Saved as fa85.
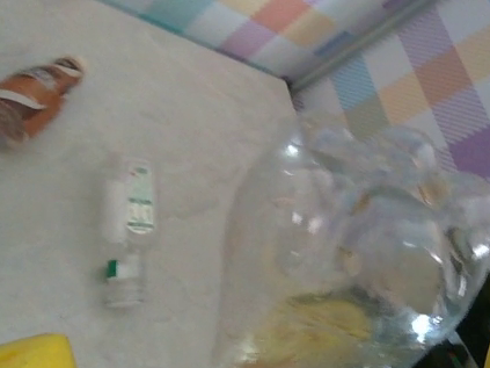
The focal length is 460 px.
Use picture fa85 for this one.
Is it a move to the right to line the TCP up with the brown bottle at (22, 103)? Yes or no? no
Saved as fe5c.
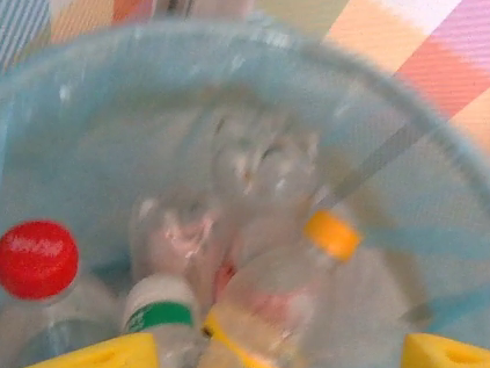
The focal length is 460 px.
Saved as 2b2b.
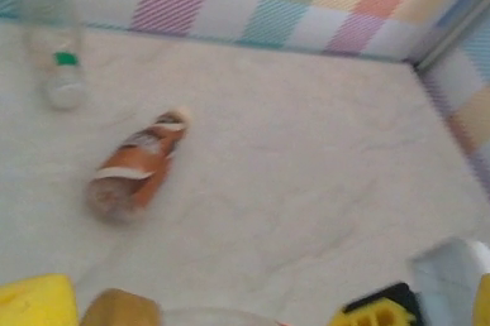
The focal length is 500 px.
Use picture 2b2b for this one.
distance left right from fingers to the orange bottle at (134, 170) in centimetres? 13.0 cm left
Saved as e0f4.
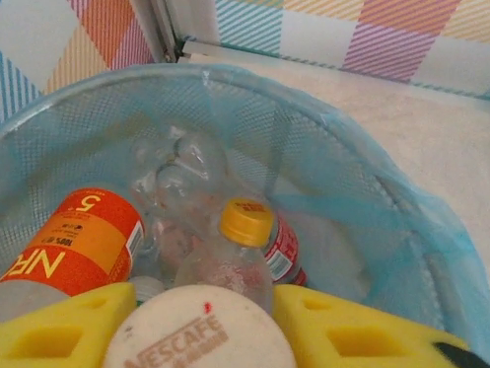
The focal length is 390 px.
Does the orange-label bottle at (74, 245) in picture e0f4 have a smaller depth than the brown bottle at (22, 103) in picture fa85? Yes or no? yes
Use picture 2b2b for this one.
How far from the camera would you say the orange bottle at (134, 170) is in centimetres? 47.4 cm
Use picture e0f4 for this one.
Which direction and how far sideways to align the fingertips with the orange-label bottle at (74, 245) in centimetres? 6.5 cm left
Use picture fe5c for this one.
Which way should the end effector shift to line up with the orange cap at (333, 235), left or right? right
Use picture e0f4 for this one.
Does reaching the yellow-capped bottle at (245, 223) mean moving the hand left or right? right
